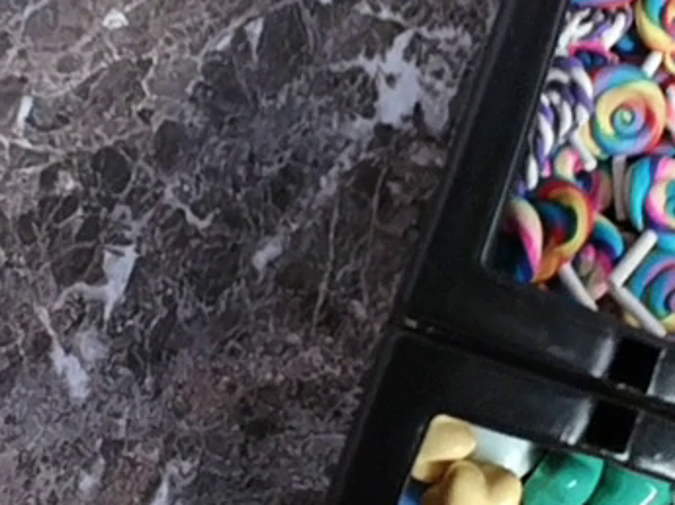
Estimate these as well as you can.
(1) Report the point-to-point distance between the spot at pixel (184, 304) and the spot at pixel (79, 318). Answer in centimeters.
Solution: 3.1
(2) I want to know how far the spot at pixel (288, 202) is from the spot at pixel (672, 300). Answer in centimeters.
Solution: 9.8
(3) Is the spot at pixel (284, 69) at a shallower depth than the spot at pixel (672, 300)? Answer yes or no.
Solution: No
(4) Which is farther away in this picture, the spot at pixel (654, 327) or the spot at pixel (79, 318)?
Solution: spot at pixel (79, 318)
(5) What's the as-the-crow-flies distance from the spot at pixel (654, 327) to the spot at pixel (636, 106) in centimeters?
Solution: 5.4
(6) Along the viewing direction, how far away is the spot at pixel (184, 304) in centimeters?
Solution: 17.1
